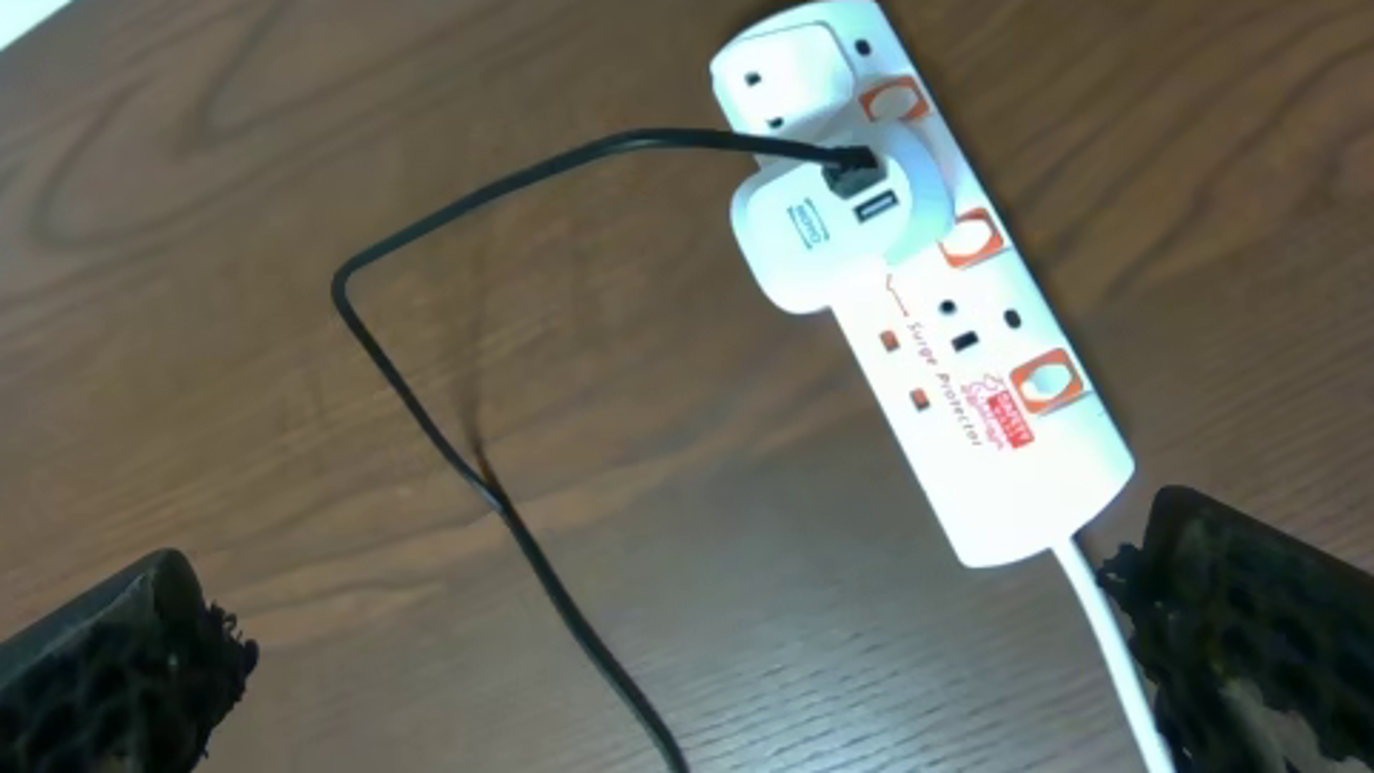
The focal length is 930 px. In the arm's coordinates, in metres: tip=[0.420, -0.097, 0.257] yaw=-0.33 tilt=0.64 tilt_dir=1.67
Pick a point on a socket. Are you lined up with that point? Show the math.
Socket: pixel (947, 335)
Going straight down, the gripper lands at: (851, 452)
Offset right in the image ≈ 0.035 m
Offset up in the image ≈ 0.042 m
Image right, in the arm's axes = (cos(yaw), sin(yaw)) = (cos(-0.33), sin(-0.33)) = (0.946, -0.324)
Image up, in the arm's axes = (-sin(yaw), cos(yaw)) = (0.324, 0.946)
Move = offset right × image right + offset up × image up = 0.035 × (0.946, -0.324) + 0.042 × (0.324, 0.946) = (0.047, 0.028) m
Goal = tip + move = (0.420, -0.097) + (0.047, 0.028) = (0.467, -0.069) m
Length of the move = √(0.047² + 0.028²) = 0.055 m
Lined up (within 0.02 m)? 0.055 ≥ 0.02, so no
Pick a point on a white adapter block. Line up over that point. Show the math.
White adapter block: pixel (796, 243)
Going straight down, the gripper lands at: (851, 452)
Offset right in the image ≈ -0.011 m
Offset up in the image ≈ 0.070 m
Image right, in the arm's axes = (cos(yaw), sin(yaw)) = (cos(-0.33), sin(-0.33)) = (0.946, -0.324)
Image up, in the arm's axes = (-sin(yaw), cos(yaw)) = (0.324, 0.946)
Move = offset right × image right + offset up × image up = -0.011 × (0.946, -0.324) + 0.070 × (0.324, 0.946) = (0.012, 0.070) m
Goal = tip + move = (0.420, -0.097) + (0.012, 0.070) = (0.432, -0.027) m
Length of the move = √(0.012² + 0.070²) = 0.071 m
Already lined up (within 0.02 m)? 0.071 ≥ 0.02, so no
